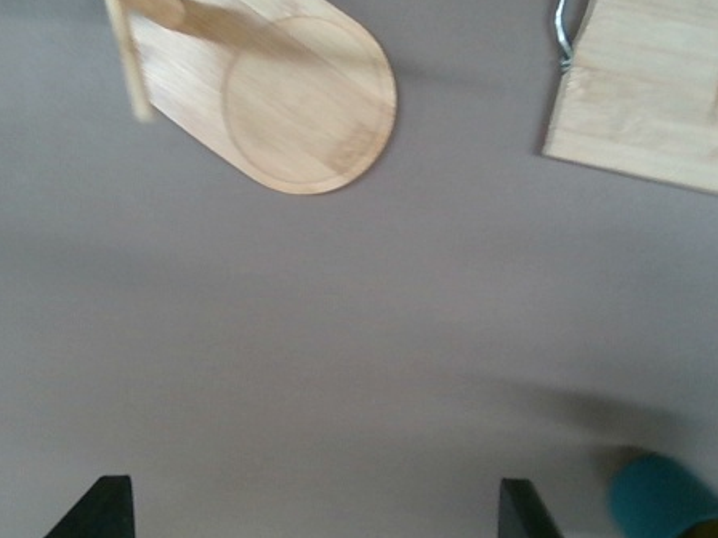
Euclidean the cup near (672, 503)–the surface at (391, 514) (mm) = 224
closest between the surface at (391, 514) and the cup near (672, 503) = cup near (672, 503)
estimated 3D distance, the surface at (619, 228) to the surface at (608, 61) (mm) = 125
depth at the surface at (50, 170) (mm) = 488
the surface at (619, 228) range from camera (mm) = 484
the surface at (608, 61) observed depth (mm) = 445
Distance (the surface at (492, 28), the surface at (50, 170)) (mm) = 357
